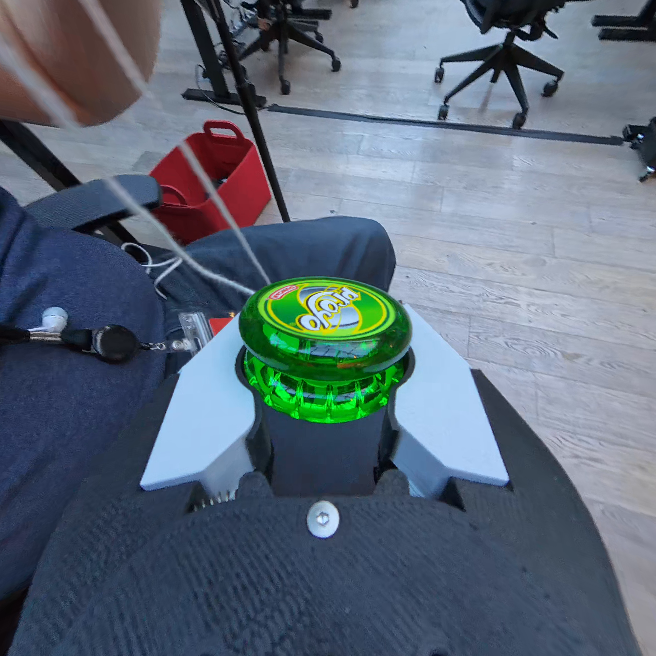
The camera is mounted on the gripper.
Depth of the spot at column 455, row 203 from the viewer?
~124.4cm
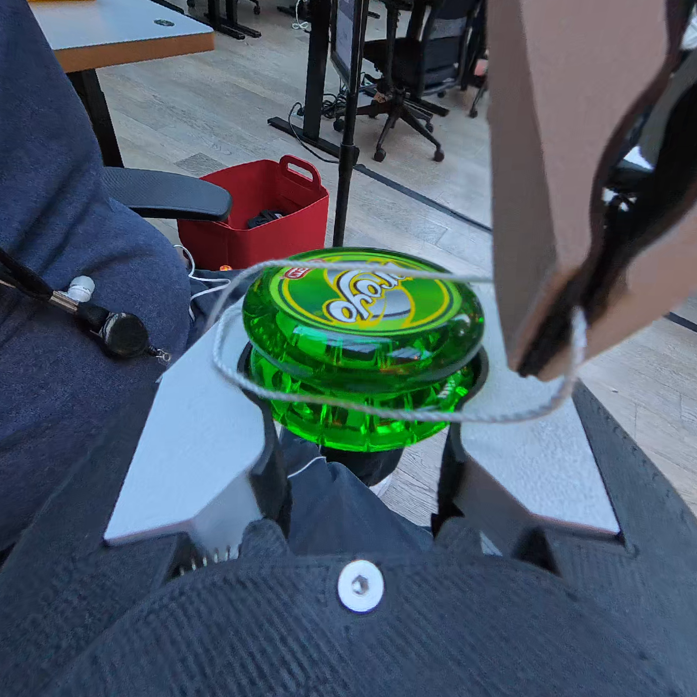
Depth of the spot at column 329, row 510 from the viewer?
~35.5cm
